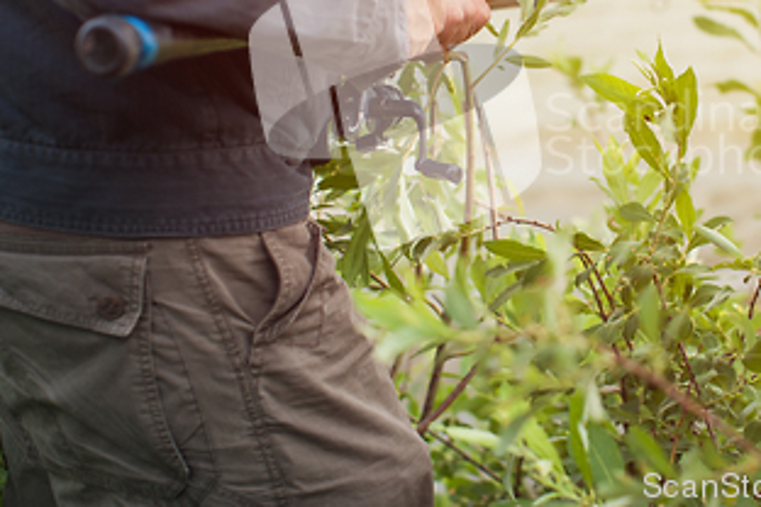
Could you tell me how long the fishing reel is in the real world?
0.136 m
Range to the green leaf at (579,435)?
0.878 m
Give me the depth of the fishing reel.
1.166 m
